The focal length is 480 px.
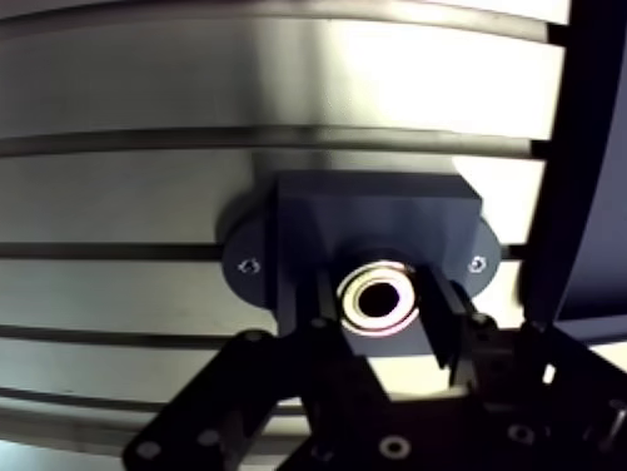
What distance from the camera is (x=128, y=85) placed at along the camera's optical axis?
162 millimetres

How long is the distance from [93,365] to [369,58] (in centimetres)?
19.8

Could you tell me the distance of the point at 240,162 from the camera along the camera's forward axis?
180 mm

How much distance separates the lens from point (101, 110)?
0.165 meters

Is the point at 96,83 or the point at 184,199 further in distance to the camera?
the point at 184,199

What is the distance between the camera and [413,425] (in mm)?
92

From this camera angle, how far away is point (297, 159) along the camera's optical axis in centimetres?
18.1

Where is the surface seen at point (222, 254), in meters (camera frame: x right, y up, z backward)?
(-0.036, -0.008, -0.188)

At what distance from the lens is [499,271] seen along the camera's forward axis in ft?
0.701

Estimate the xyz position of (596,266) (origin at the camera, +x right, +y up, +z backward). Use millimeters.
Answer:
(141, -15, -209)

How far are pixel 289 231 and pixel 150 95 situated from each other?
72 millimetres

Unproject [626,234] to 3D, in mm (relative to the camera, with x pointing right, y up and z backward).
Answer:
(156, 1, -202)

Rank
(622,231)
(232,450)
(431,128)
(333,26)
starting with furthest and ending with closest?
(622,231) > (431,128) > (333,26) > (232,450)

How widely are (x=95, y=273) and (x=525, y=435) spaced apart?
184 millimetres

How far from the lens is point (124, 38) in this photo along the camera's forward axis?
153 millimetres

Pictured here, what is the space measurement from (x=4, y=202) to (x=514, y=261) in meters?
0.234

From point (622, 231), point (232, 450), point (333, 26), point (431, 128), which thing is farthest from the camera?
point (622, 231)

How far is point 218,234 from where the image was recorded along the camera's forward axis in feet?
0.637

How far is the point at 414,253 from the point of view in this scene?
177 mm

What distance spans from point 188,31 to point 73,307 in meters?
0.138

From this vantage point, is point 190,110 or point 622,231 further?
point 622,231

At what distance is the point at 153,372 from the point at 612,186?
0.242m

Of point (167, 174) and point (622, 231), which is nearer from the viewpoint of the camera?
point (167, 174)
